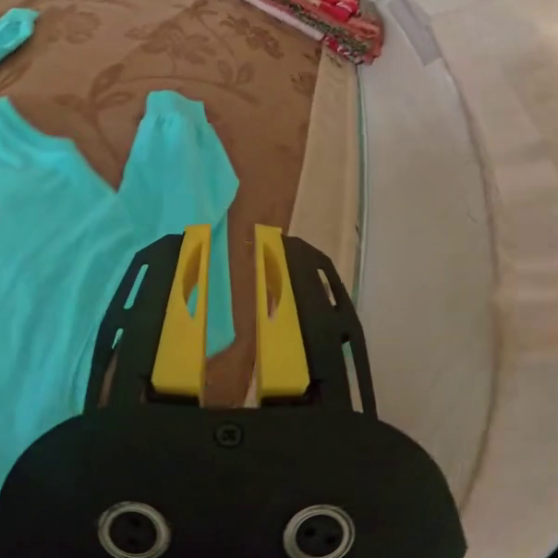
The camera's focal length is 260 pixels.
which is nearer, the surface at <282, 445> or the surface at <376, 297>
the surface at <282, 445>

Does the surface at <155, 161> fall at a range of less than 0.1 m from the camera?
no

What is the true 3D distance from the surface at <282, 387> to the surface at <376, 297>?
about 0.415 m

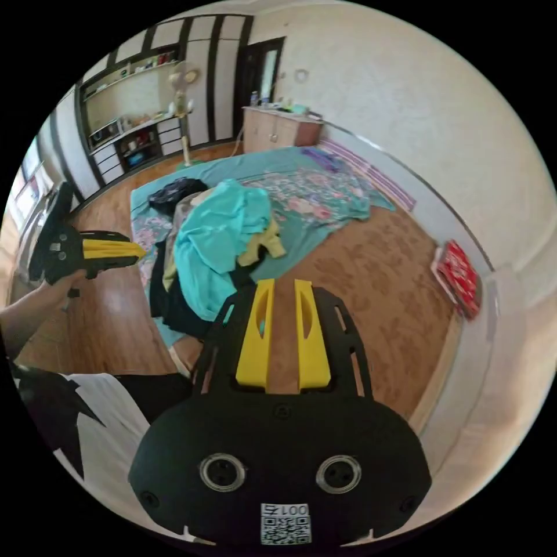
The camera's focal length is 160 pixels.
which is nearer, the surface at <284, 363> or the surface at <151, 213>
the surface at <284, 363>

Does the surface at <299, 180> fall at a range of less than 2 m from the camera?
yes

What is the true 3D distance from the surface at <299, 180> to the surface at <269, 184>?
about 0.276 m

